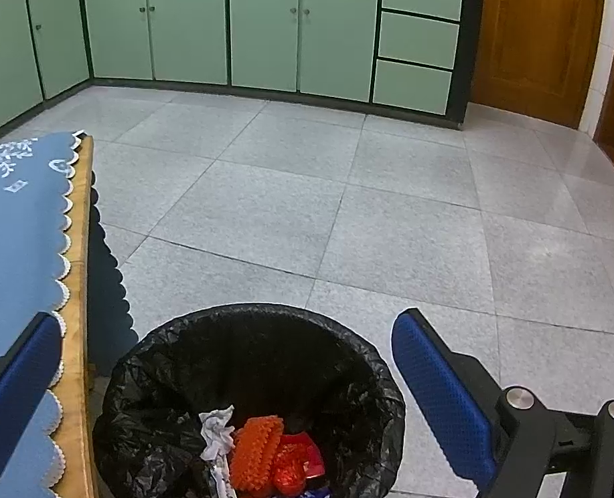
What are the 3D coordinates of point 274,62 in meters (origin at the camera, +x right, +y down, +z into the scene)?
(-0.140, -0.917, 1.884)

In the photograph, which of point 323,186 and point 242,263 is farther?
point 323,186

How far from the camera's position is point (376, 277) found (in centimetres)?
108.8

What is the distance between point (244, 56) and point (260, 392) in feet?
5.772

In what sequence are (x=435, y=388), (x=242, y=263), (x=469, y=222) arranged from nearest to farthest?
(x=435, y=388)
(x=242, y=263)
(x=469, y=222)

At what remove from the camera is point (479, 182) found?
1.535 metres

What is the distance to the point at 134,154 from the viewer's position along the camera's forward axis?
1509 mm

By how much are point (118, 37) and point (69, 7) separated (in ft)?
1.179

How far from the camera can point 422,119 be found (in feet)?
6.254

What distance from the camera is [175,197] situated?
129.9cm

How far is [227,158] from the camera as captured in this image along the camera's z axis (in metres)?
1.533

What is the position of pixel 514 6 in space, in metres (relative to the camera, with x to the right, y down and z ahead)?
(1.288, -1.315, 1.865)

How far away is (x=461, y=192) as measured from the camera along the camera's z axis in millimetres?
1460

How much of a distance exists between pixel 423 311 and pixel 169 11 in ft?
6.152

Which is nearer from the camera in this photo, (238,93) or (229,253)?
(229,253)

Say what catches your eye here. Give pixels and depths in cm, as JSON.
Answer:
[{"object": "black-lined trash bin", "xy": [159, 382], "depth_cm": 48.9}, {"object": "wooden table", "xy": [79, 409], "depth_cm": 22.5}, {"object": "crumpled white paper", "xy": [217, 429], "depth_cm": 58.9}]

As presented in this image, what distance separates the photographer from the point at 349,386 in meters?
0.535

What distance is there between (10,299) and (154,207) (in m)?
1.019
